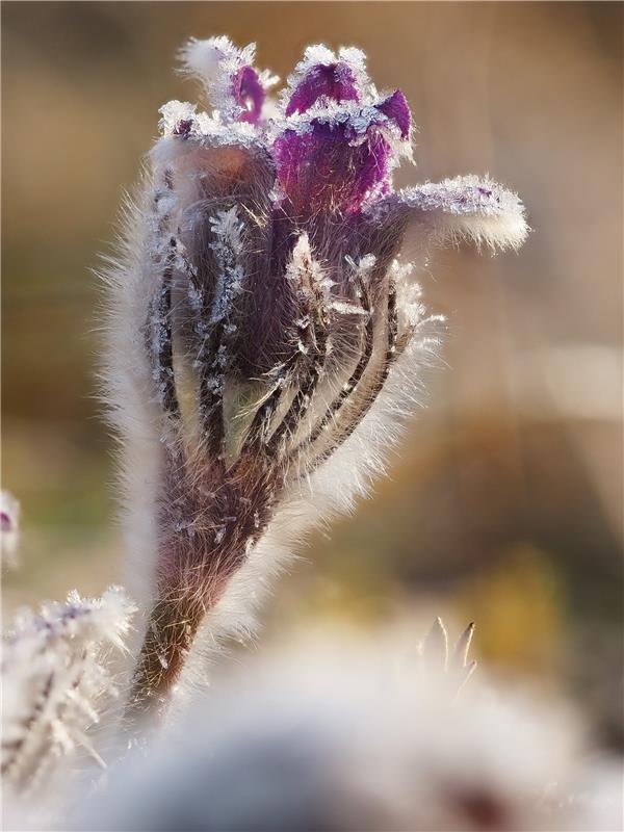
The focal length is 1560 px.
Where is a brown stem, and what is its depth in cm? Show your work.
Position in the image: (163, 653)
Edges: (137, 718), (186, 598)
Size in the image = sqrt((186 - 137)^2 + (718 - 598)^2) = 130 px
Real size ≈ 1.2 cm
Depth = focal length * real size / size in the image = 1560 * 1.2 / 130 = 14.4 cm
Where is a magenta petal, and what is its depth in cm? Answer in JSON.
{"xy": [330, 167], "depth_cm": 12.5}
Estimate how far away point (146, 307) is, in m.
0.13
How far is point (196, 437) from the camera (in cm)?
13.2
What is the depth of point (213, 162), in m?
0.13
